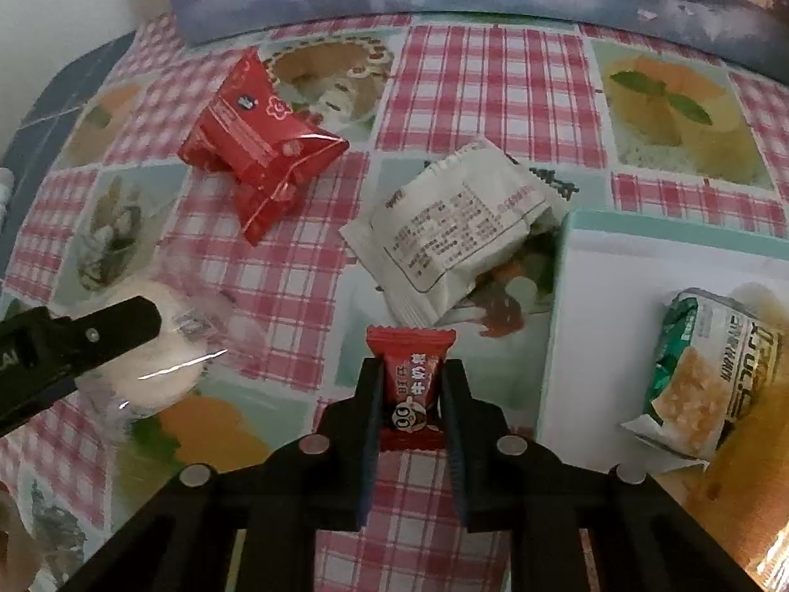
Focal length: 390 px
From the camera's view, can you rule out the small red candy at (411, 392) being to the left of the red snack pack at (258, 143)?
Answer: Yes.
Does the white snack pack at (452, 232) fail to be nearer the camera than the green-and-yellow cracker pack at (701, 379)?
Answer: Yes.
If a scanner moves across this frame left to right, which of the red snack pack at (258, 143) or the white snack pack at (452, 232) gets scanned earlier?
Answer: The red snack pack.
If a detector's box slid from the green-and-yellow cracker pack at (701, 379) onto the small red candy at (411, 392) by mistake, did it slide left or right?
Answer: Left.
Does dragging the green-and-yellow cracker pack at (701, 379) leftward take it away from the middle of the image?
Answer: No.
